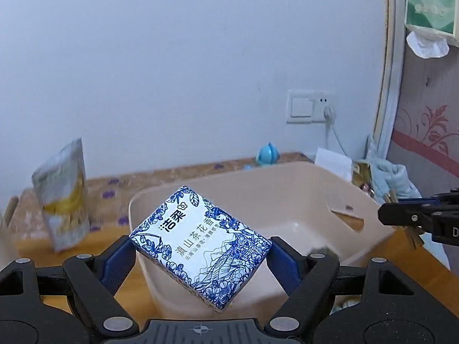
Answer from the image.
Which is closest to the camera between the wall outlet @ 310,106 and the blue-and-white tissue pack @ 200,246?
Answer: the blue-and-white tissue pack
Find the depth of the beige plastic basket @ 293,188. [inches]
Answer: approximately 17.4 in
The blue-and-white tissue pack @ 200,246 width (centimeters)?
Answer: approximately 6.1 cm
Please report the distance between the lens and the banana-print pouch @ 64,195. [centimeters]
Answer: approximately 39.2 cm
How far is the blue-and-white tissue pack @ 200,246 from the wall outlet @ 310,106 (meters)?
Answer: approximately 0.696 m
